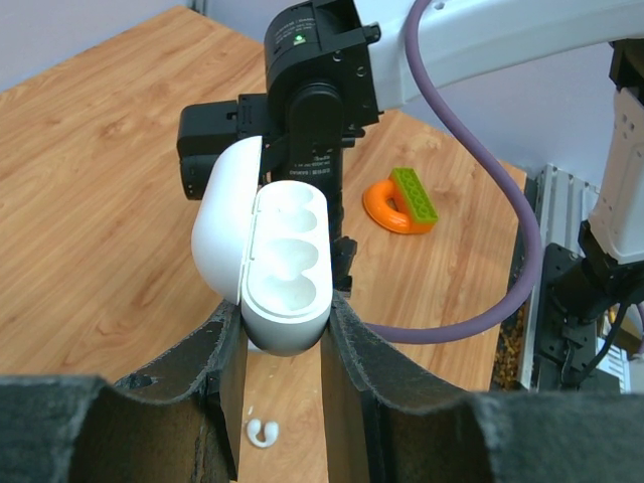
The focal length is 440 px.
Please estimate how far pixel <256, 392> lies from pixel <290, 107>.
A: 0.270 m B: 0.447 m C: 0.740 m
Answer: A
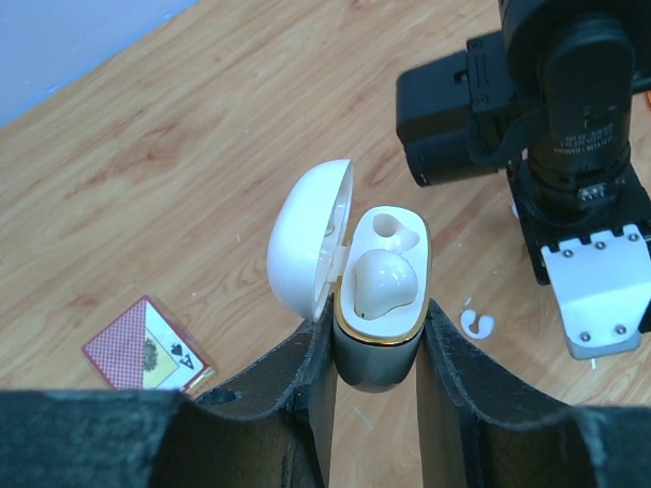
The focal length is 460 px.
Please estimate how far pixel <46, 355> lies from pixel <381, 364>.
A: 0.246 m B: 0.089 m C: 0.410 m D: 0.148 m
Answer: C
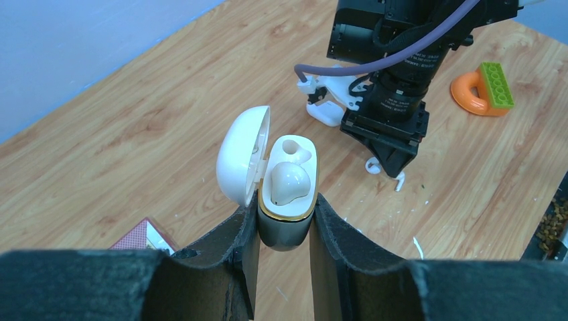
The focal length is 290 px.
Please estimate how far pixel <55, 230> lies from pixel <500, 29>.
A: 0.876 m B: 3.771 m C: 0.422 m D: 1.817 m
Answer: A
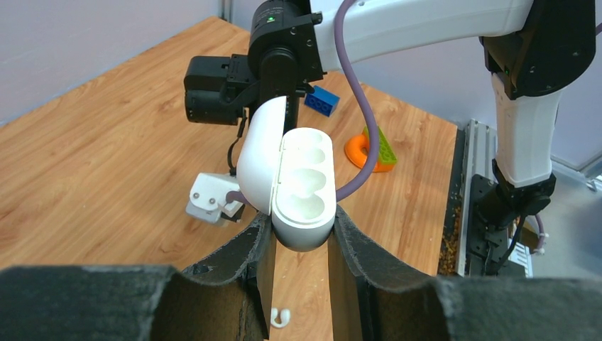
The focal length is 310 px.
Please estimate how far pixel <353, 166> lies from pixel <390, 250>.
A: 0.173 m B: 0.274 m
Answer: A
